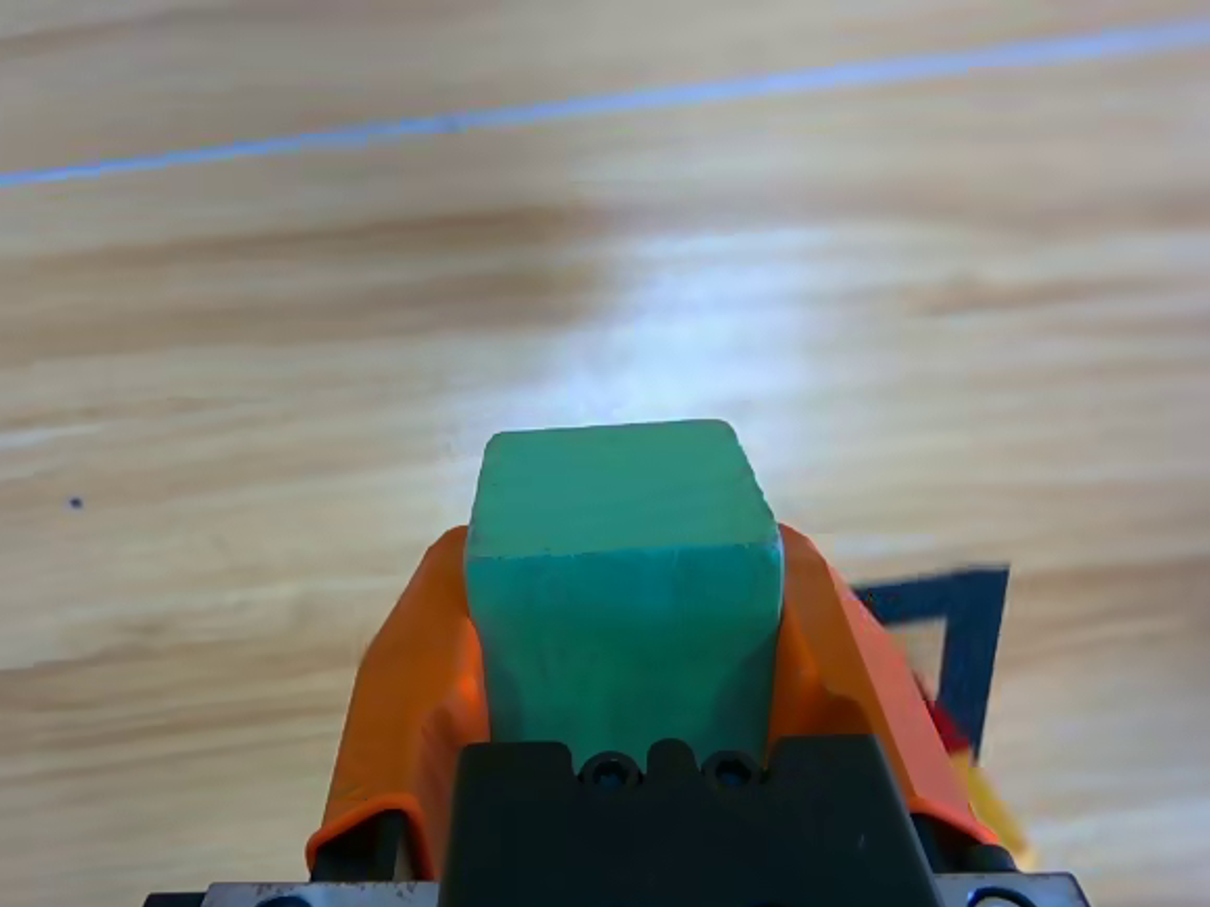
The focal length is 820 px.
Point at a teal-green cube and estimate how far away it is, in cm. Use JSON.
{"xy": [620, 593], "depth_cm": 10.9}
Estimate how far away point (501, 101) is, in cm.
20.4
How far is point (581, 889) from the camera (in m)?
0.067
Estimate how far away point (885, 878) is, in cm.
6.7
